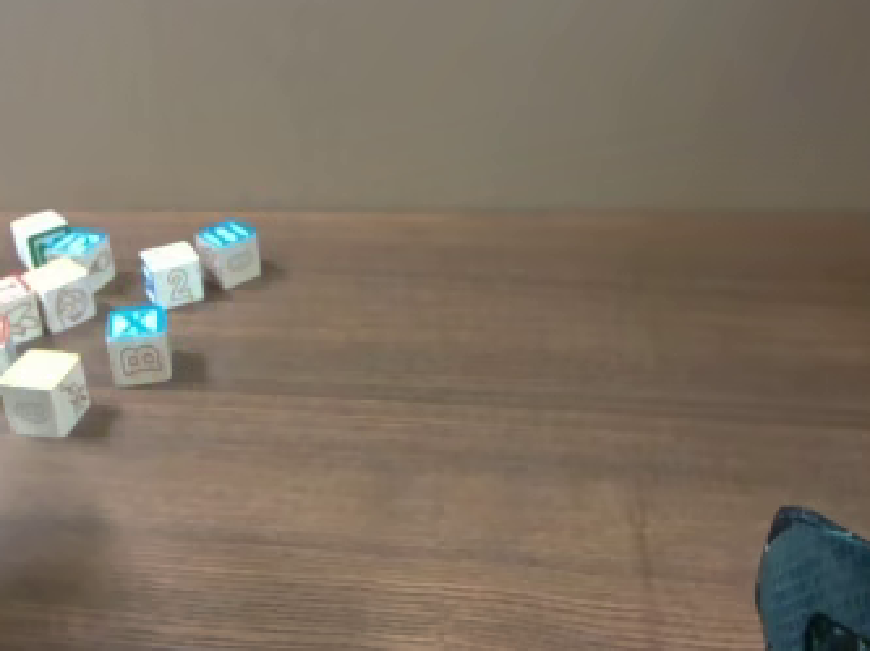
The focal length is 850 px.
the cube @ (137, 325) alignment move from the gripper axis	Left by 11 cm, down by 15 cm
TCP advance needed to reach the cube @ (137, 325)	31 cm
